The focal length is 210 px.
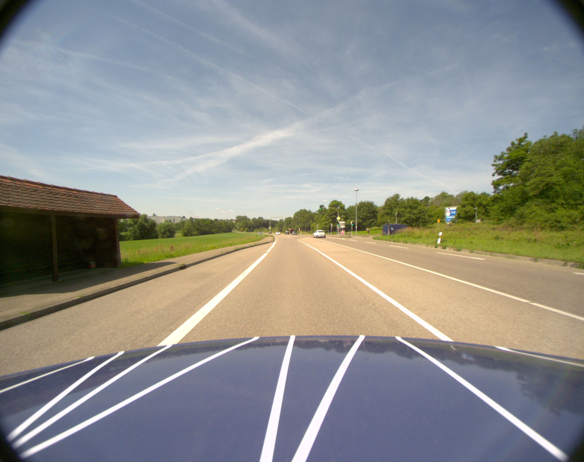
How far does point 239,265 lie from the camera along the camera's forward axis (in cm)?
1048

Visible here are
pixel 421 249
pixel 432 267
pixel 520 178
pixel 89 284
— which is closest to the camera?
pixel 89 284

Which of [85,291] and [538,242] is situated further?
[538,242]

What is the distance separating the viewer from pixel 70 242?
8.61 m

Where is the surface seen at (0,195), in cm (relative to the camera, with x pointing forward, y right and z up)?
(508, -725, 93)

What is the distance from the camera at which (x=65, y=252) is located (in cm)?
826

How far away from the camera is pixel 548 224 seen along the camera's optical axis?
52.0 feet

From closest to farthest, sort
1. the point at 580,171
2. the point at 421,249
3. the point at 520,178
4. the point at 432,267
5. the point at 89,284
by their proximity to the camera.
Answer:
1. the point at 89,284
2. the point at 432,267
3. the point at 421,249
4. the point at 580,171
5. the point at 520,178

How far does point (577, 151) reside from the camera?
777 inches

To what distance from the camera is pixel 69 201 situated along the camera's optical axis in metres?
6.75

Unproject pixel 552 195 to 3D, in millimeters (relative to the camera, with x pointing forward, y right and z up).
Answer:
(18202, 22998, 3366)

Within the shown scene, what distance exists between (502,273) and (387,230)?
1442 inches

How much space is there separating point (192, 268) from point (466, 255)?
14.5m

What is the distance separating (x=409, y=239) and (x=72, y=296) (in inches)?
924

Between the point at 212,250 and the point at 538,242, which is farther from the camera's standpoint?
the point at 212,250

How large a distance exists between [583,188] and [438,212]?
62.6 metres

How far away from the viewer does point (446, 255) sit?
1202 cm

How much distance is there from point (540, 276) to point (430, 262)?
332 cm

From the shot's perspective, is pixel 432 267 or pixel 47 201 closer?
pixel 47 201

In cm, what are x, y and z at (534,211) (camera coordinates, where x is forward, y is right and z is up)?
(1734, 2039, 186)

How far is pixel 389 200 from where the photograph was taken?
227 ft

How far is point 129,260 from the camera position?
10.2m

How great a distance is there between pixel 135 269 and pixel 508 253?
17.2 metres
